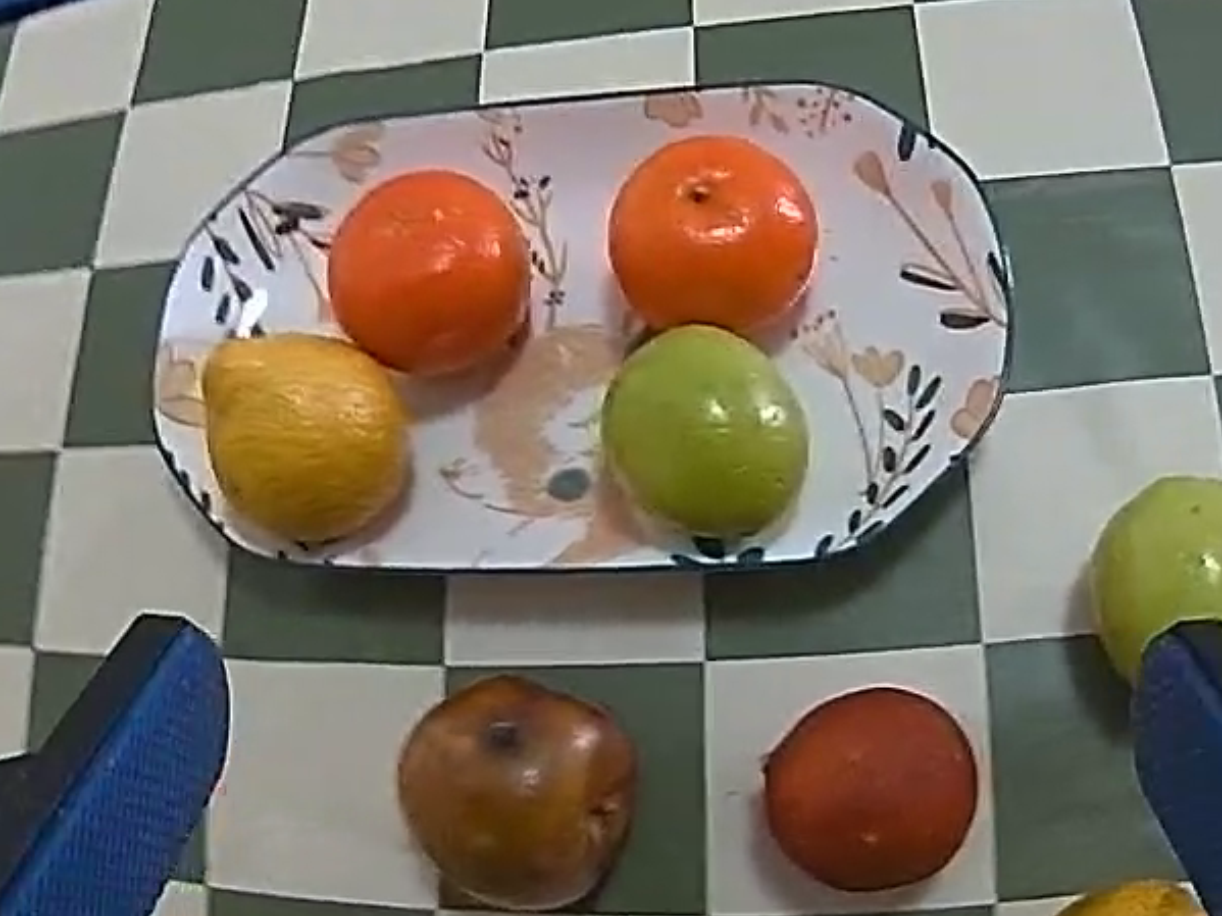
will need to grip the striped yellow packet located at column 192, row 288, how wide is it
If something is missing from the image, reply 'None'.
None

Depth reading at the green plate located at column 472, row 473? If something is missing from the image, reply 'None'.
None

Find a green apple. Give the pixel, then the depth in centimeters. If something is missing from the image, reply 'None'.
column 706, row 425, 32.9 centimeters

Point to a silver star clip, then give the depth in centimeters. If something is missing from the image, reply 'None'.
None

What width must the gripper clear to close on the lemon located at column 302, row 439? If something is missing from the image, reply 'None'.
I'd put it at 6.1 centimeters.

